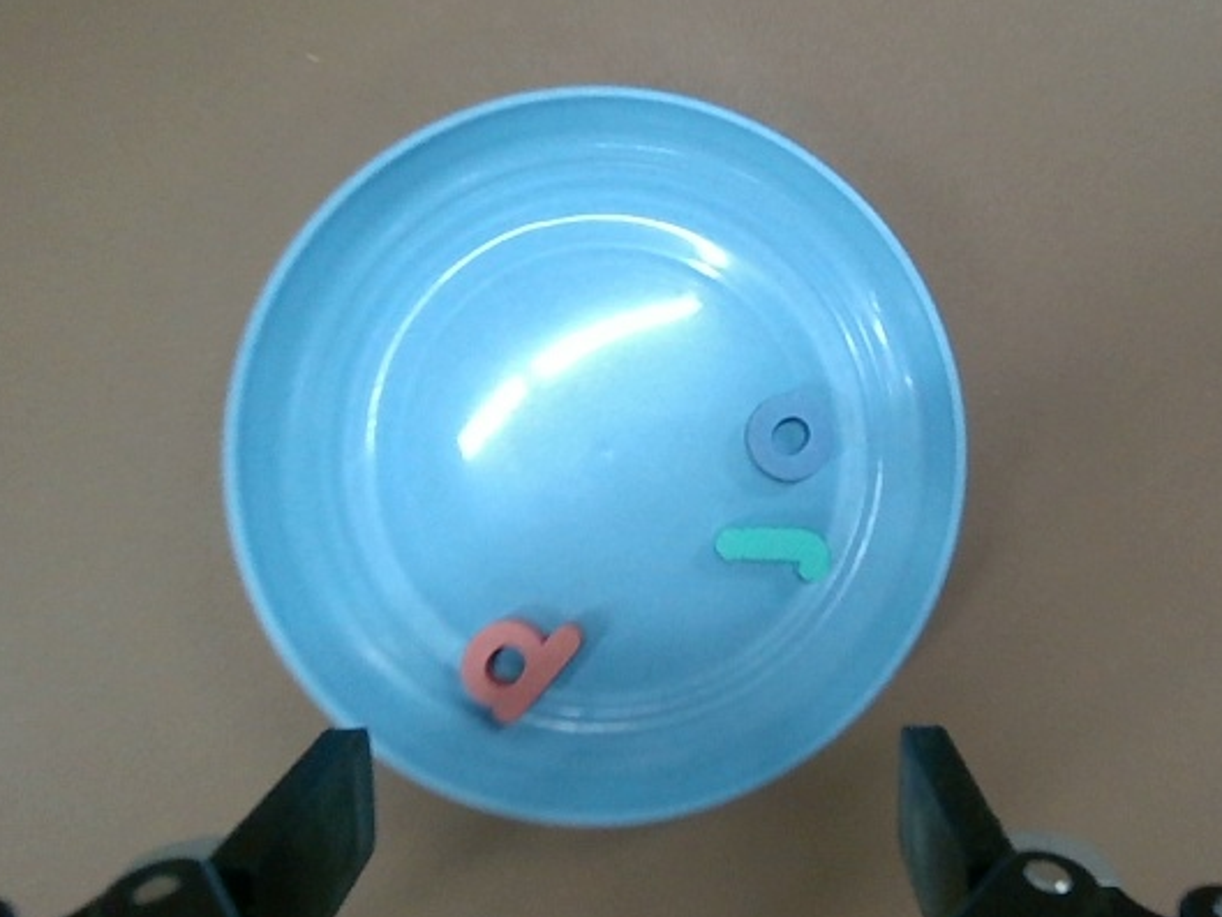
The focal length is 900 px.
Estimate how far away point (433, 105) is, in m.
0.264
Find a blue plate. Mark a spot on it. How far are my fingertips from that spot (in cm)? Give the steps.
Where the fingertips would meet: pixel (639, 745), depth: about 16.4 cm
Blue plate: pixel (516, 349), depth: about 25.6 cm
Forward = object depth - fingertip depth = 25.6 - 16.4 = 9.2 cm
Right of the fingertips: about -4.1 cm
Down from the fingertips: about -7.9 cm
Straight-line distance = sqrt(forward^2 + right^2 + down^2) = sqrt(9.2^2 + (-4.1)^2 + (-7.9)^2) = 12.8 cm
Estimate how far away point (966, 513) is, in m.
0.267
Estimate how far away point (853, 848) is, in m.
0.261
